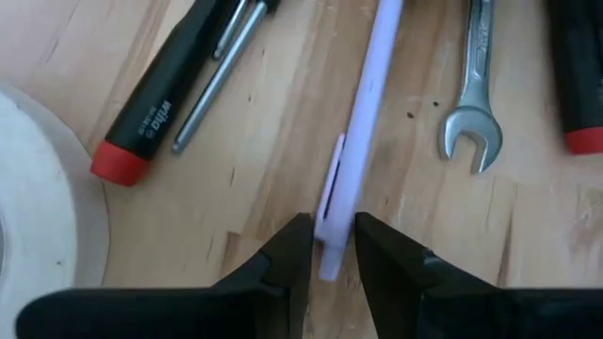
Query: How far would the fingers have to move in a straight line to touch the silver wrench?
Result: 69 mm.
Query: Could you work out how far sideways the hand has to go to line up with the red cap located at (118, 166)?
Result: 63 mm left.
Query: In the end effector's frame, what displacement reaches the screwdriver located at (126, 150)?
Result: 61 mm left; 31 mm up; 13 mm back.
